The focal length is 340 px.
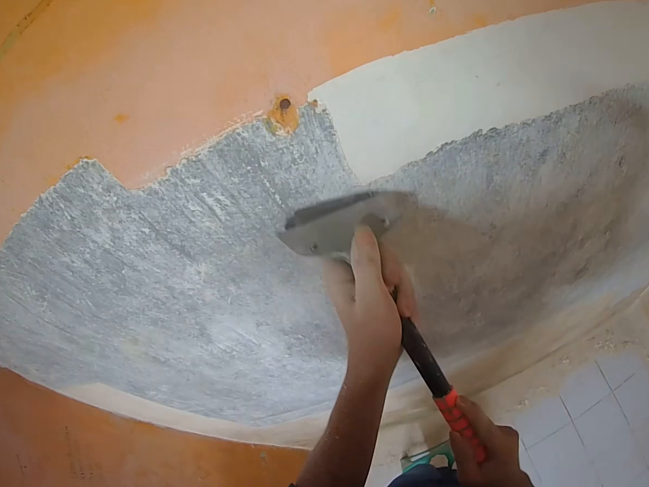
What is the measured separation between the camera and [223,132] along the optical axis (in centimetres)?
22.1

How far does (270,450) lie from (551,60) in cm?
144.9

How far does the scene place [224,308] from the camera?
1.266 feet

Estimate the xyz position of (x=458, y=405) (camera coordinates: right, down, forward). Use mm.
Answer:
(123, 156, 276)

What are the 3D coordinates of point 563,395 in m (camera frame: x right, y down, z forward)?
(1.389, 0.932, 1.482)

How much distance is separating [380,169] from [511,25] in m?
0.162

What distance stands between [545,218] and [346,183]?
0.304 metres

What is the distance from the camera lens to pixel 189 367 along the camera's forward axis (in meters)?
0.494

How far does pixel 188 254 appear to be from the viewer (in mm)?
303

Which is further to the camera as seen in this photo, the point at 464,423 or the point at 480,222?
the point at 480,222

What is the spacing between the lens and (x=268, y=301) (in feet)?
1.279

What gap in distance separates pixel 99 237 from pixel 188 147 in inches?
5.13

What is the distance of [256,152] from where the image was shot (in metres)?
0.239

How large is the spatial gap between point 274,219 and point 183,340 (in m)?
0.254

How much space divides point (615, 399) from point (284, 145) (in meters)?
2.332

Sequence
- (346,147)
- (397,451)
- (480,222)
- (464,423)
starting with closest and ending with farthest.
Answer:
(346,147) < (464,423) < (480,222) < (397,451)

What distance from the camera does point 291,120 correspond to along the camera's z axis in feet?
0.738

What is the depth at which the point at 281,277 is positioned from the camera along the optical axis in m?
0.363

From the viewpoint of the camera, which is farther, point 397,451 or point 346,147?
point 397,451

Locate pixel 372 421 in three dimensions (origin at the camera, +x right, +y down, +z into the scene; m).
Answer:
(0.046, 0.185, 0.313)

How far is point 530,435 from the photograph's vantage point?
1412 millimetres

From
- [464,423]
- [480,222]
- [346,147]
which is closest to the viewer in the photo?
[346,147]

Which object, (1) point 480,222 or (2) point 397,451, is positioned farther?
(2) point 397,451
